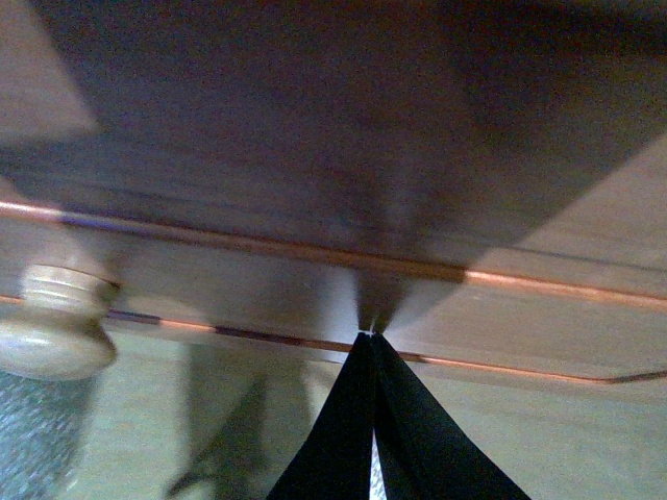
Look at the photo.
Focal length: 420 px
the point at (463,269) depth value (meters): 0.068
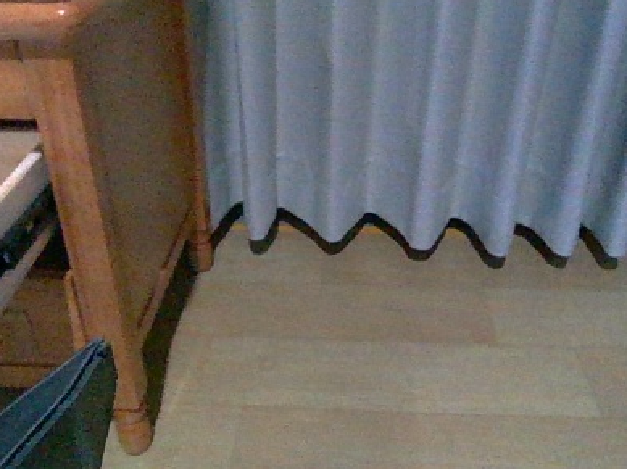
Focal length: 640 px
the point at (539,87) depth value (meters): 0.881
